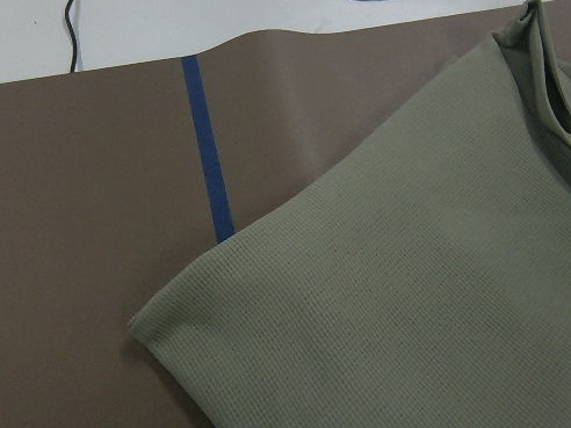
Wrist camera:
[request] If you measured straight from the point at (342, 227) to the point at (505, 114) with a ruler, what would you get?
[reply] 13.5 centimetres
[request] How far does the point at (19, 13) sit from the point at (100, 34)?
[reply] 8.6 centimetres
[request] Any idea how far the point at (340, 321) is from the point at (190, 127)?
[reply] 14.8 centimetres
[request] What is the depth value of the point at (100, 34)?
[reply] 51.1 centimetres
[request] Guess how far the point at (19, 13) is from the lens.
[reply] 52.3 centimetres
